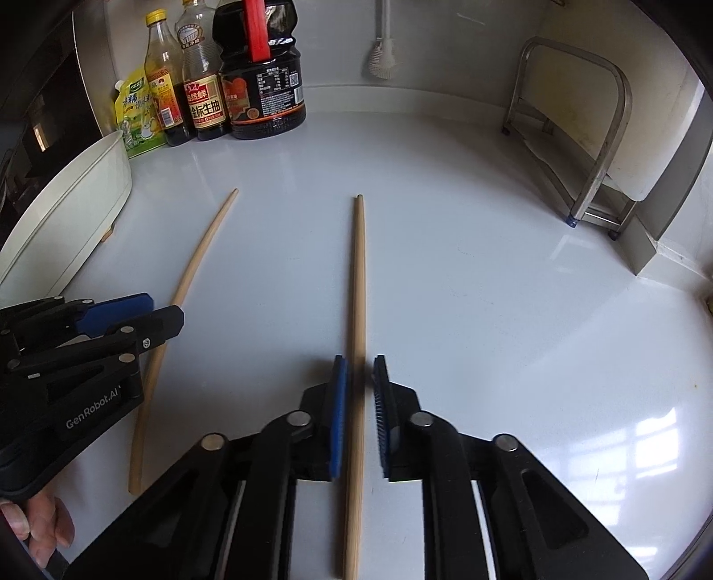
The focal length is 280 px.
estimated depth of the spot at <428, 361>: 13 centimeters
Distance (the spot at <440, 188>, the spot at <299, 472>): 22 centimeters
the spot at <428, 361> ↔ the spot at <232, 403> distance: 10 centimeters
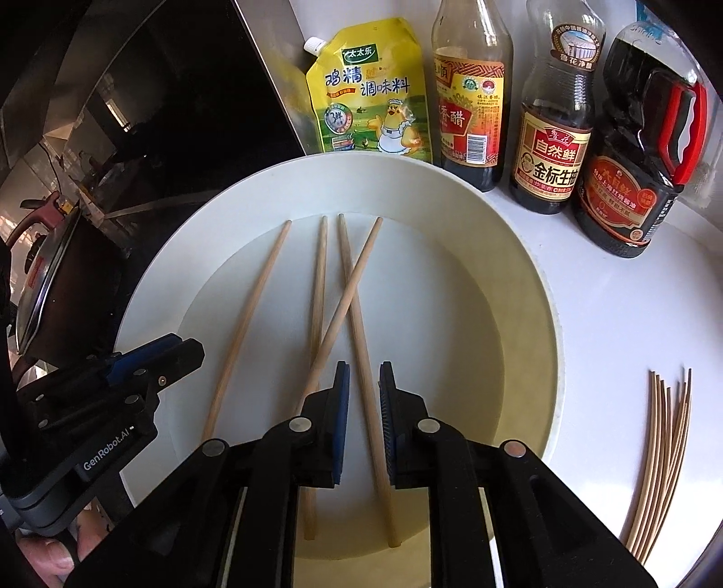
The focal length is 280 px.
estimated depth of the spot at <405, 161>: 16 centimeters
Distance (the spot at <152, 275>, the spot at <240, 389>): 12 centimeters
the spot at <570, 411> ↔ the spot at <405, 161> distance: 20 centimeters
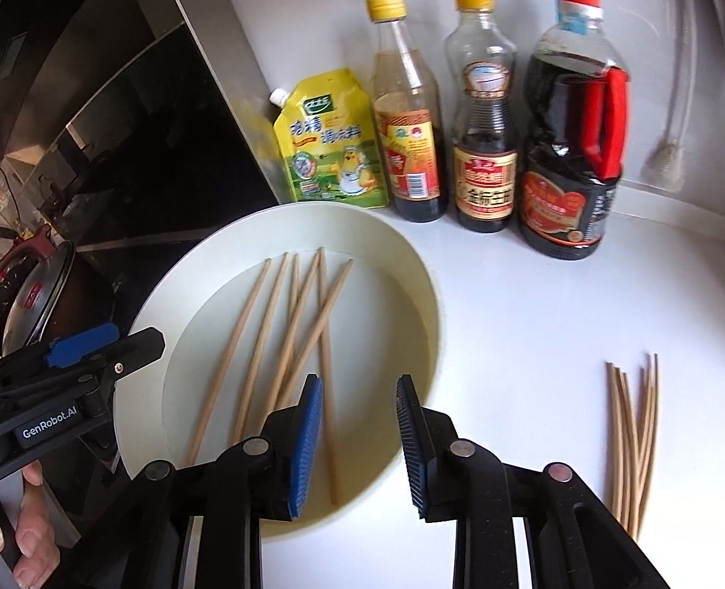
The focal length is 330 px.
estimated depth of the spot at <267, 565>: 18 centimeters
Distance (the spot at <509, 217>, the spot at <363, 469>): 28 centimeters
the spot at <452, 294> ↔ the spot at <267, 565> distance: 29 centimeters
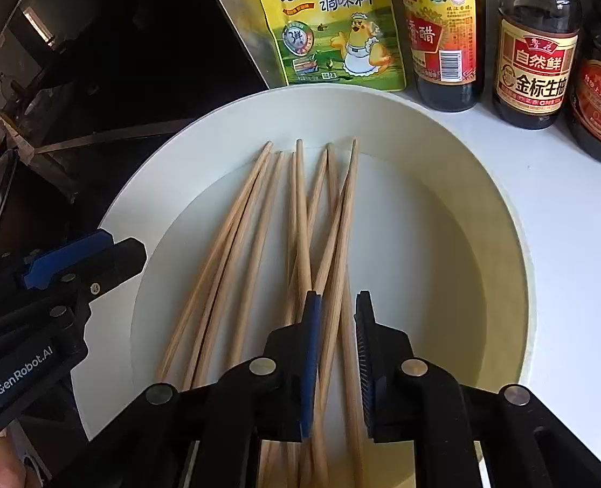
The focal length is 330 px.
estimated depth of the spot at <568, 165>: 19 centimeters
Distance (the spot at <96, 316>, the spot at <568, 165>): 39 centimeters
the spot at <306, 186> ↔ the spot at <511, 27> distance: 19 centimeters
